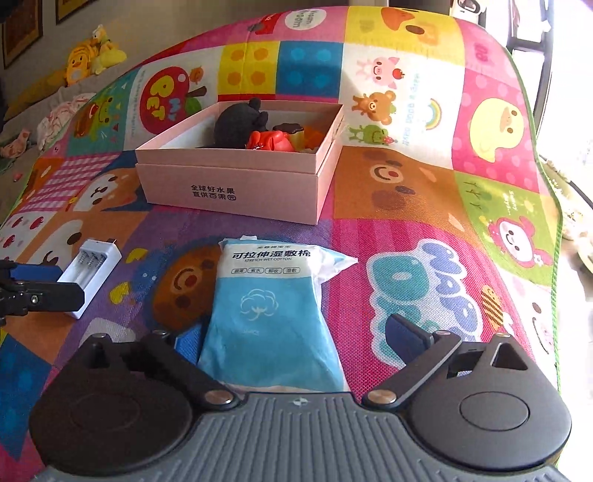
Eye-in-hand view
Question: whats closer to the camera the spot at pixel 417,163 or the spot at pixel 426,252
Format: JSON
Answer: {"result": "spot at pixel 426,252"}

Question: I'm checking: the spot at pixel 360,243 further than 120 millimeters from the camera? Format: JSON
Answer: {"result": true}

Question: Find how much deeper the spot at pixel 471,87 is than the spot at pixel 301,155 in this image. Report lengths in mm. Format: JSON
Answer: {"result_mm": 119}

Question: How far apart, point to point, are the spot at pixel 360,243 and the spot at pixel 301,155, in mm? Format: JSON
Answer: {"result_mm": 87}

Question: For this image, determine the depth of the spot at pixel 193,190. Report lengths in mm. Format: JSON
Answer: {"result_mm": 254}

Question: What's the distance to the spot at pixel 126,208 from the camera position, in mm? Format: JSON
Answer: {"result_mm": 284}

